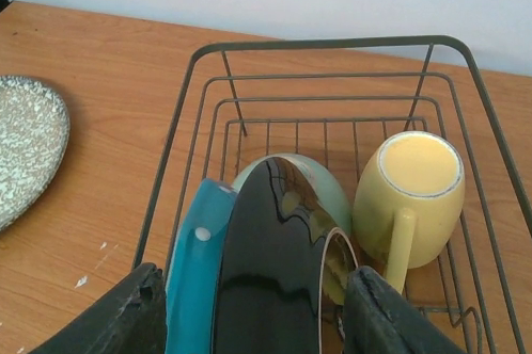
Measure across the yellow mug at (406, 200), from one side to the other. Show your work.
Actual span ≈ 8.2 cm
Opposite edges: (368, 162), (446, 240)
Span in the image = √((446 − 368)² + (240 − 162)²) = 110 px
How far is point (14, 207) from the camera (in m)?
0.440
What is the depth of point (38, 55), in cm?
61.9
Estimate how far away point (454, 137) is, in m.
0.442
